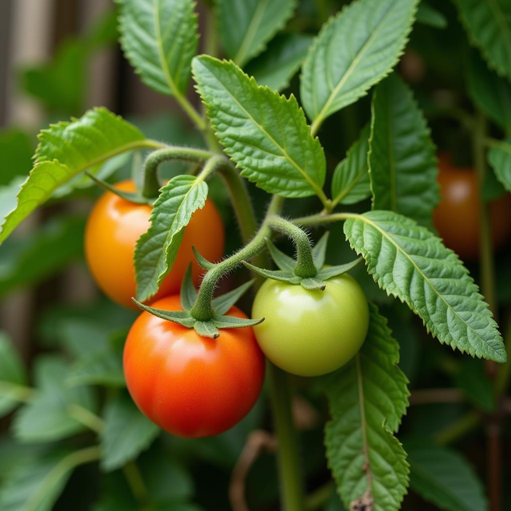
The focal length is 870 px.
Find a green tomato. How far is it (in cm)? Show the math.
Pixel: (311, 324)
Edges: (254, 329), (368, 319)
Size in pixels = √((368 − 254)² + (329 − 319)²) = 114 px
Physical size ≈ 5.0 cm
Depth = focal length × physical size / size in pixels = 870 × 5.0 / 114 = 38.2 cm
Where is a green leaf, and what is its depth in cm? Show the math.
Pixel: (426, 281)
Edges: (356, 215), (505, 359)
Size in pixels = √((505 − 356)² + (359 − 215)²) = 207 px
Physical size ≈ 8.9 cm
Depth = focal length × physical size / size in pixels = 870 × 8.9 / 207 = 37.4 cm
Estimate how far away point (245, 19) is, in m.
0.505
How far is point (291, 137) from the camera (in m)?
0.398
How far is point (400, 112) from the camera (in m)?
0.443
